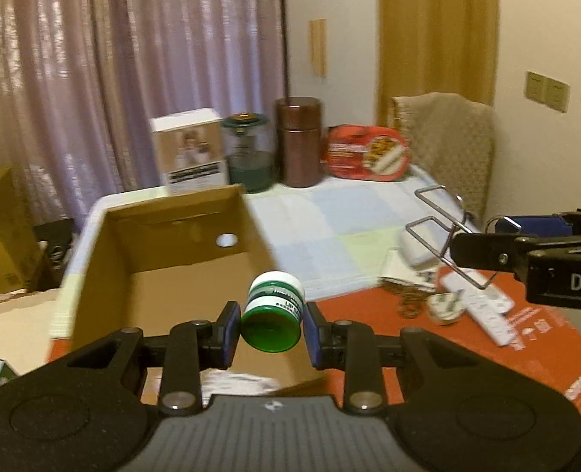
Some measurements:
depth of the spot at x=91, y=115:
124.7 centimeters.
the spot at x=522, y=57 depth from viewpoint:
70.2 centimeters.
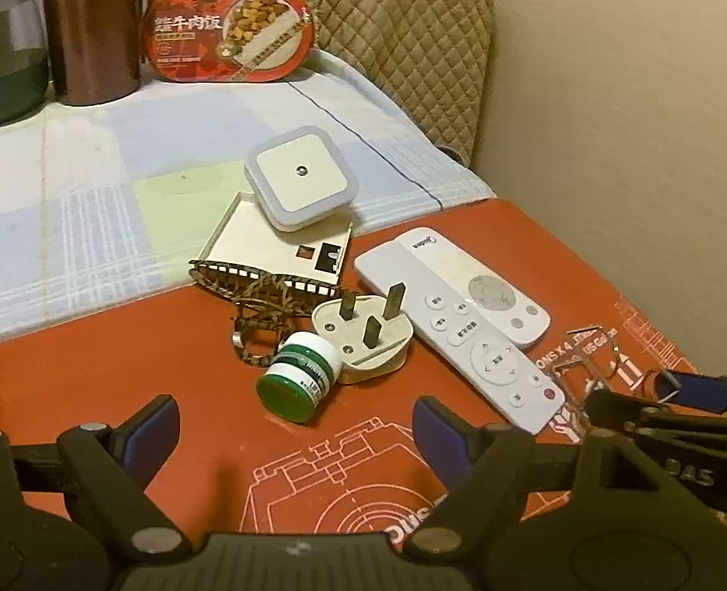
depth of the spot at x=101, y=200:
32.6 centimeters.
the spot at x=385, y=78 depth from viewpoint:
72.3 centimeters.
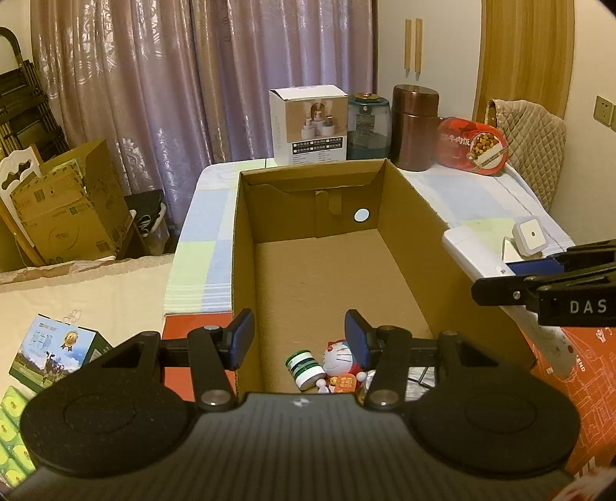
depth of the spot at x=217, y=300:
37.3 centimeters.
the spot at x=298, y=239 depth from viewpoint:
45.4 centimeters.
